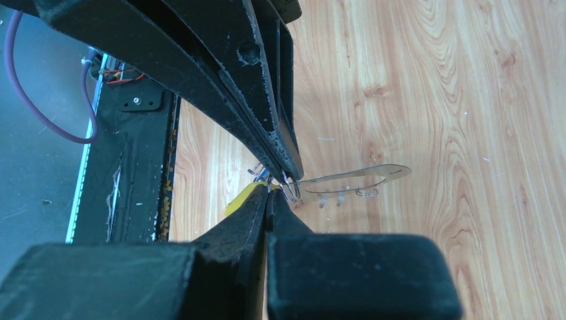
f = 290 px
[INFO] the spot at (494, 54) range from camera: 39 centimeters
[INFO] camera range to the spot at (67, 17): 7 centimeters
[INFO] range the spot at (73, 137) to the spot at (174, 159): 12 centimeters
